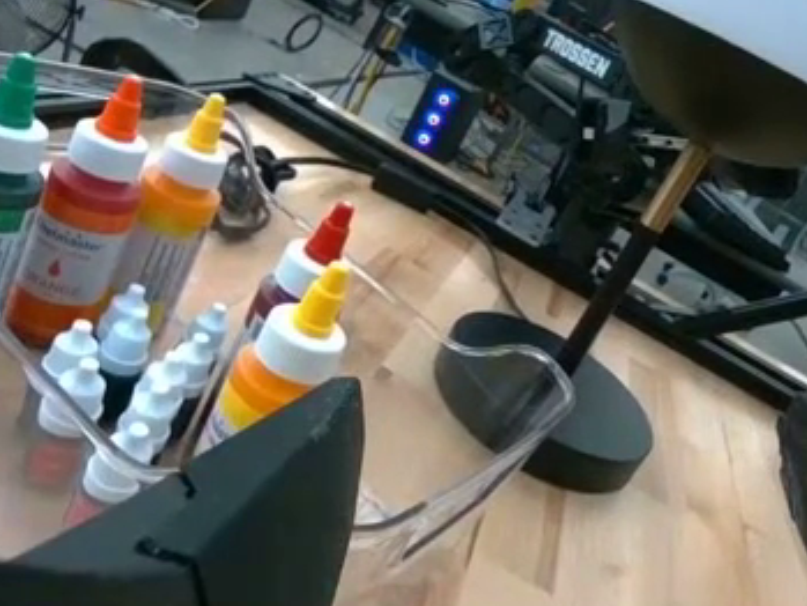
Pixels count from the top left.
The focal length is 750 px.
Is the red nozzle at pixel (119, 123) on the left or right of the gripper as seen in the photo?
The red nozzle at pixel (119, 123)? left.
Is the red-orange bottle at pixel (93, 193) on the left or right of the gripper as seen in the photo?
The red-orange bottle at pixel (93, 193)? left.
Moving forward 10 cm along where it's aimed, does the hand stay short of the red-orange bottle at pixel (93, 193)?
yep
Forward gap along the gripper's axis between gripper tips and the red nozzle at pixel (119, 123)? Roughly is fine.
Around 0.23 m forward.
